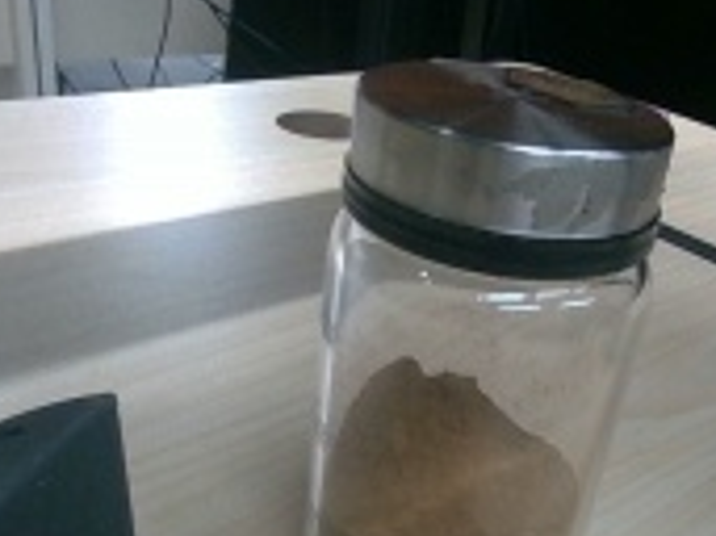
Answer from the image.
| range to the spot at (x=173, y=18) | 68 in |
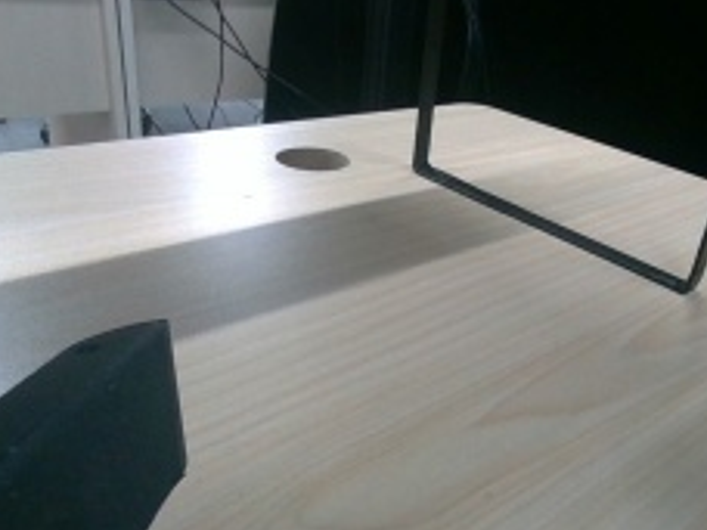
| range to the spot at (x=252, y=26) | 67 in |
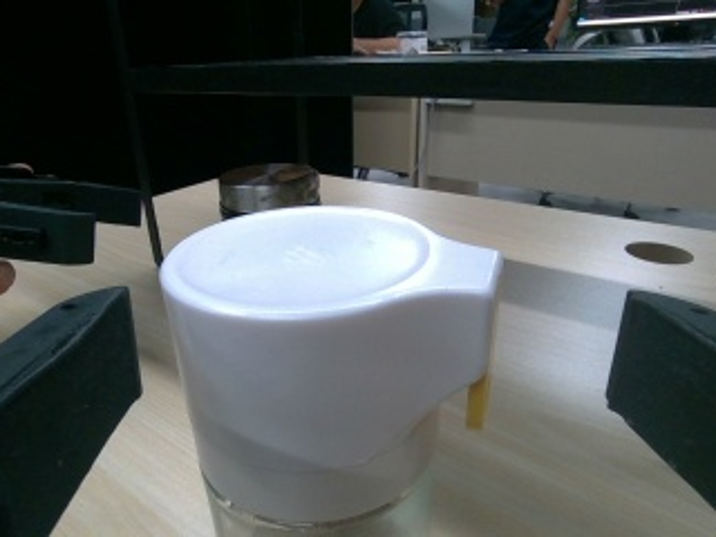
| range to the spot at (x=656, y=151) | 58 in |
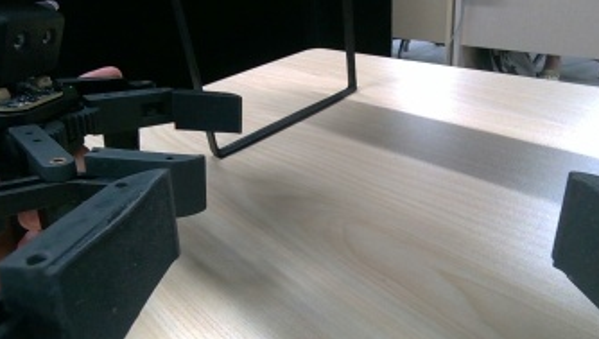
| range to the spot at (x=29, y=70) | 9 in |
